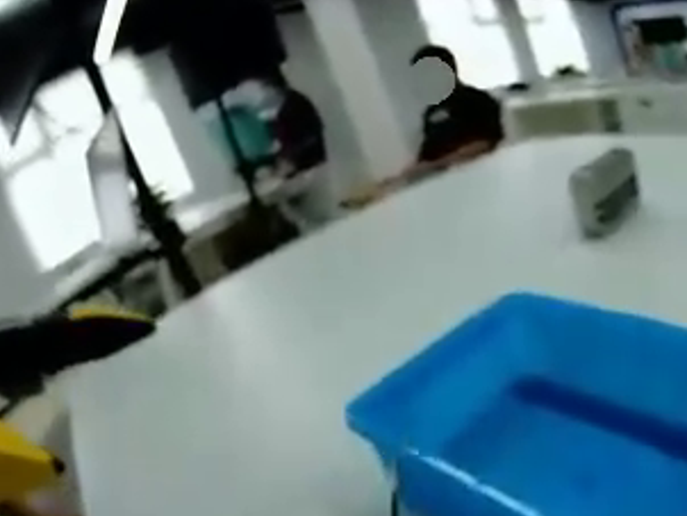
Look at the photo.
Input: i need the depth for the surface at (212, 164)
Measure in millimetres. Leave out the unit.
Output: 4066
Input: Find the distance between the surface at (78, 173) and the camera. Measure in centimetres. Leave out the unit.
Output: 349.7
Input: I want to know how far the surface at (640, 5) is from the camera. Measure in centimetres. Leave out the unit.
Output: 457.2
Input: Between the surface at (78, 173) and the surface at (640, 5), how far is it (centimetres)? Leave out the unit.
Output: 623.2
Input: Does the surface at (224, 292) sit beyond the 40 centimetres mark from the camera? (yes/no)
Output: Yes.
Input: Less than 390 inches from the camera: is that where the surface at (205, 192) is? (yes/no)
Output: Yes.
